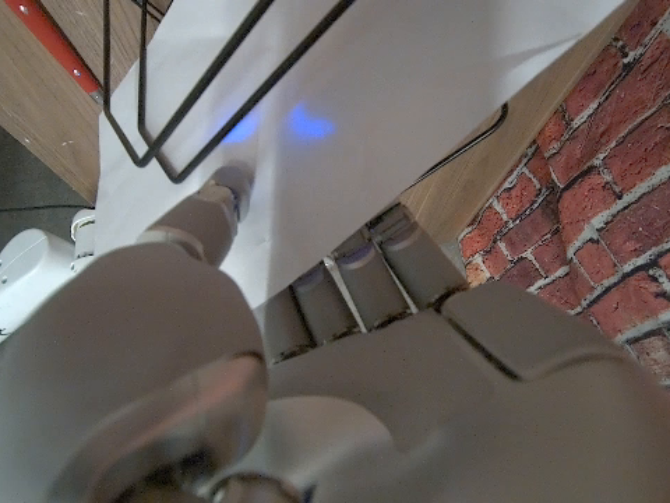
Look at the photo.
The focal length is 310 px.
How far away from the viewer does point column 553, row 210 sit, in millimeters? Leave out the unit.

598

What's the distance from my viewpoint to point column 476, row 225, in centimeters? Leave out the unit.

83.9

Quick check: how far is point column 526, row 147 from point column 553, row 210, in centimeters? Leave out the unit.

11.9

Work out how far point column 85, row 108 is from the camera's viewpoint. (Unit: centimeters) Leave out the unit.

32.0

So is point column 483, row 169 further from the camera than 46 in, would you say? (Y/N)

N

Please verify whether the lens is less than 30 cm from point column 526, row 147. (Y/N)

N

